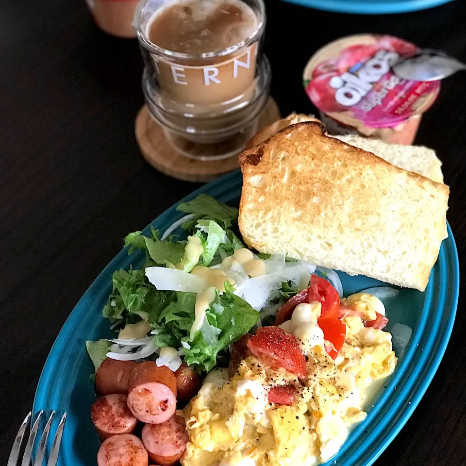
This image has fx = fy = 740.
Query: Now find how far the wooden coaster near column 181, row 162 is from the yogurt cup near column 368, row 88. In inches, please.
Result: 4.6
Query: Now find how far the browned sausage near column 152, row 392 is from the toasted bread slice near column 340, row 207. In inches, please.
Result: 5.1
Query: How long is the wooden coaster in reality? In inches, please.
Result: 3.3
